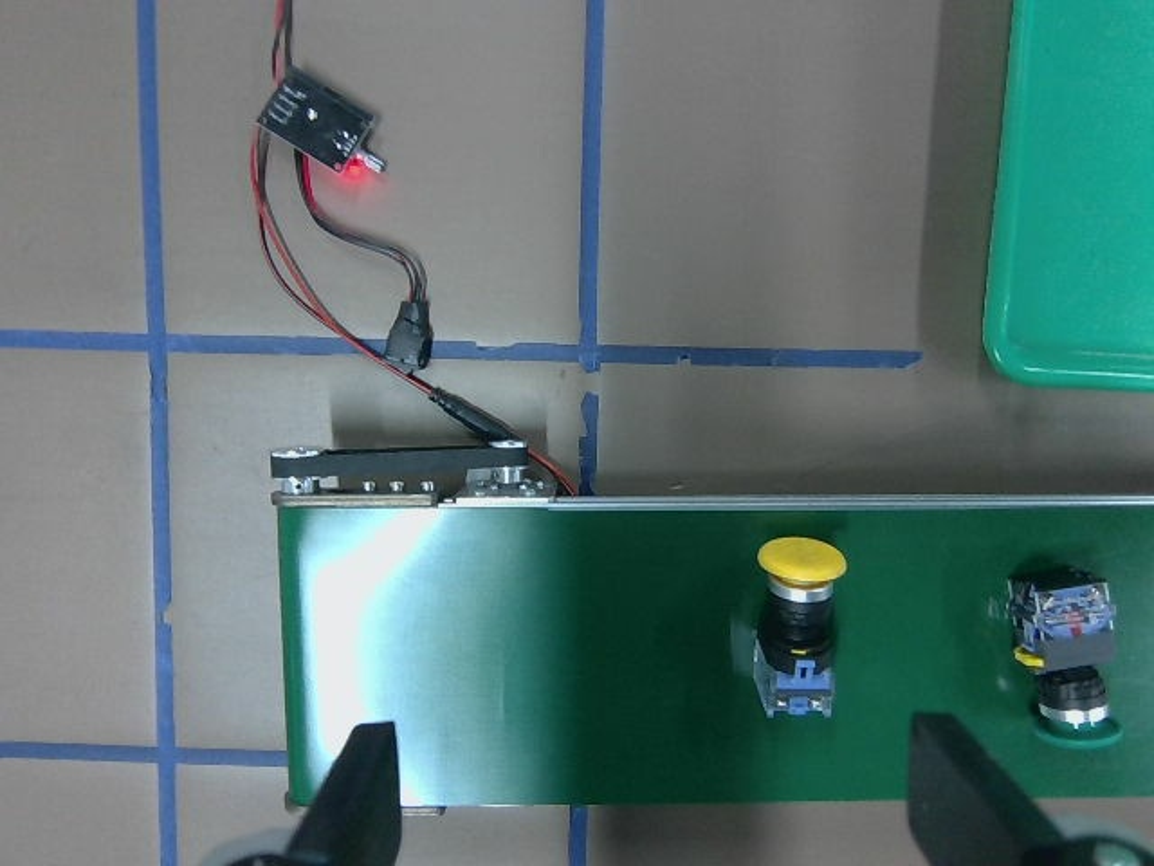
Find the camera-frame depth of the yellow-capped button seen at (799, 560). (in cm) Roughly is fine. Roughly 39 centimetres.
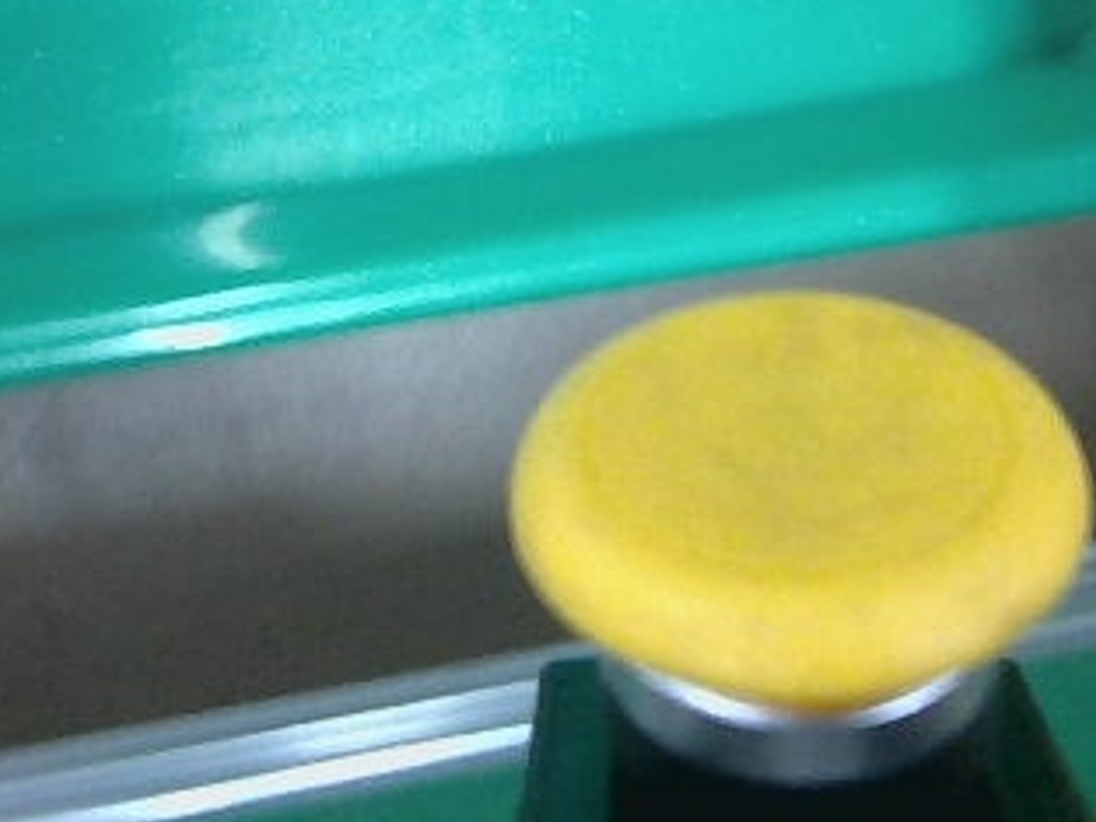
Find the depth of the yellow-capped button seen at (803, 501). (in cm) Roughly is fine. Roughly 13 centimetres.
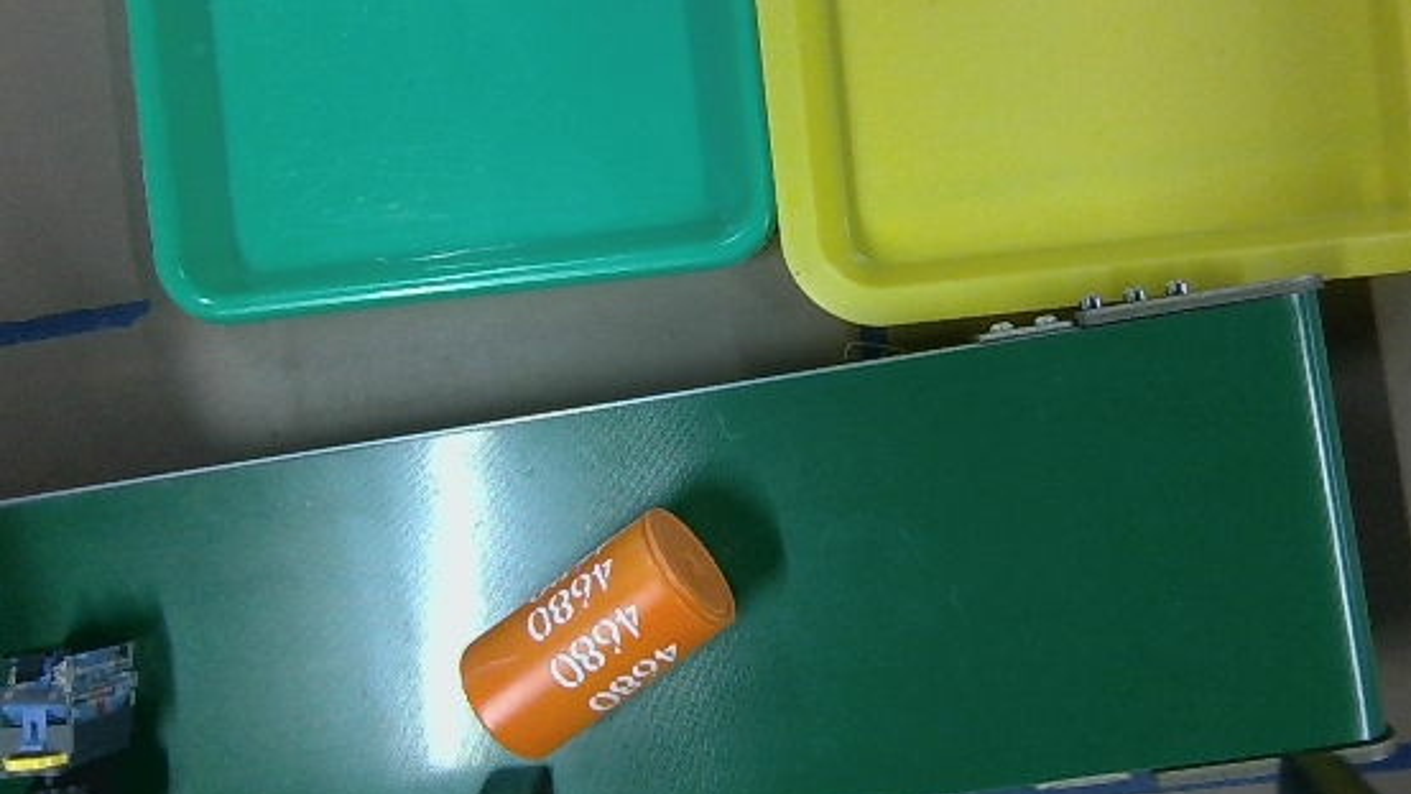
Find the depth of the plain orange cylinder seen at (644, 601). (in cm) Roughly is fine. Roughly 38 centimetres.
